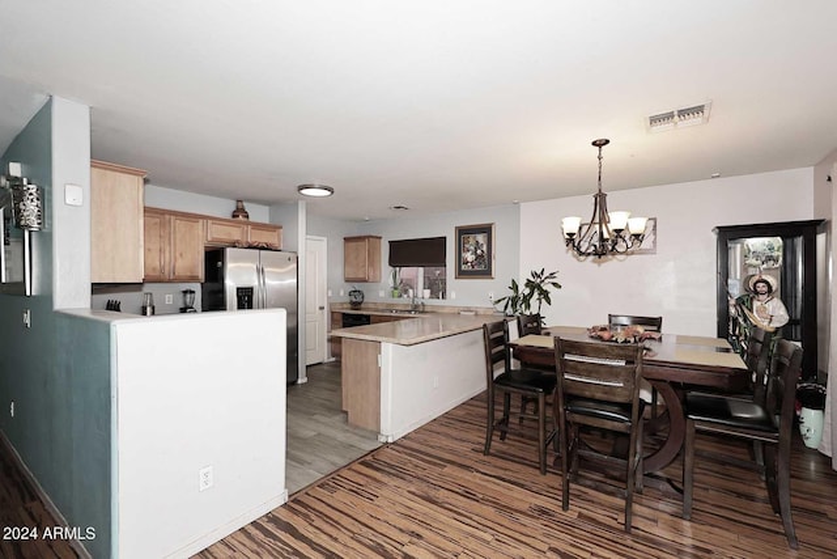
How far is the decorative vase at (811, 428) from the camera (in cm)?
313.7
